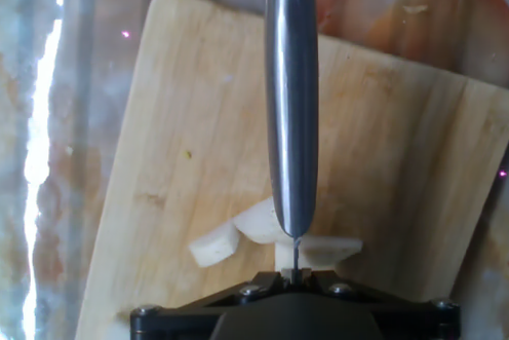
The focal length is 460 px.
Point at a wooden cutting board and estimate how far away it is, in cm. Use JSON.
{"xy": [417, 122], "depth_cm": 28.8}
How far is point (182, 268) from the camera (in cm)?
30.8
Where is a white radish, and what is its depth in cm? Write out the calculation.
Location: (213, 247)
Endpoints: (195, 257), (238, 233)
Size in the image = √((238 − 195)² + (257 − 233)²) = 49 px
True size ≈ 3.1 cm
Distance from the camera = focal length × true size ÷ size in the image = 460 × 3.1 ÷ 49 = 29.1 cm
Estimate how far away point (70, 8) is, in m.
0.299
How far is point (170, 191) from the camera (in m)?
0.300
